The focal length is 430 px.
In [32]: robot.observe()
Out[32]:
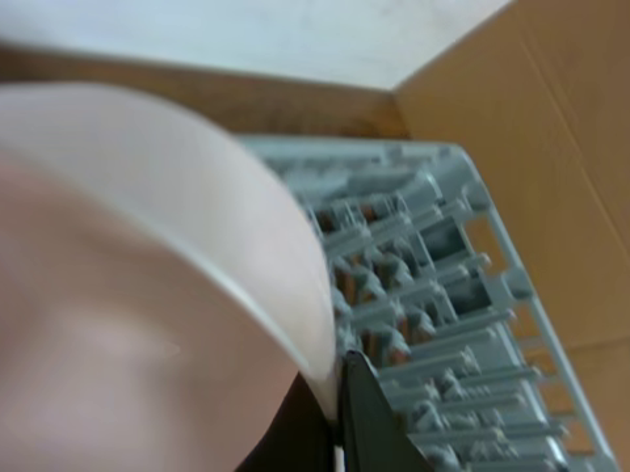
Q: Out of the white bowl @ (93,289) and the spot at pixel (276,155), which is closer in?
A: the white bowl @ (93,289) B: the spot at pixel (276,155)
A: A
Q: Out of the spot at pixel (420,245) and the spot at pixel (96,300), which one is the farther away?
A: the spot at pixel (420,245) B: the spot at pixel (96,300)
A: A
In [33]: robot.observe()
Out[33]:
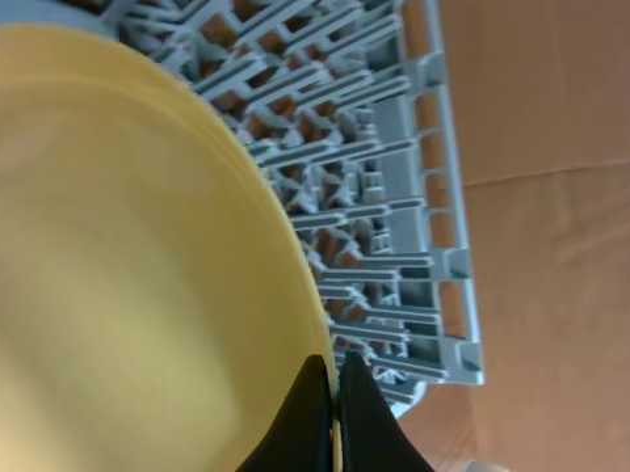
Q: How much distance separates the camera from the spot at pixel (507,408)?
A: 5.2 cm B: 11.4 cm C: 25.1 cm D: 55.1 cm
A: D
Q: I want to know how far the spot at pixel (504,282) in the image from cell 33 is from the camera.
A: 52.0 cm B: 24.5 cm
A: A
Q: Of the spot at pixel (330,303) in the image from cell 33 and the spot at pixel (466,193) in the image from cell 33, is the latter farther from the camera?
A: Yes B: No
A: A
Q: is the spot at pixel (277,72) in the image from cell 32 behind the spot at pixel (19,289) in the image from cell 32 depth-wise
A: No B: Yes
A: B
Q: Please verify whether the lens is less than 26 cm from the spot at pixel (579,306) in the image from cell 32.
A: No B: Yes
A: A
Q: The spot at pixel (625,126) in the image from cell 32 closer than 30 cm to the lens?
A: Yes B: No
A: B
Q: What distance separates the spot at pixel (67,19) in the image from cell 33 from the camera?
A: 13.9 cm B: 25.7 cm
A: B
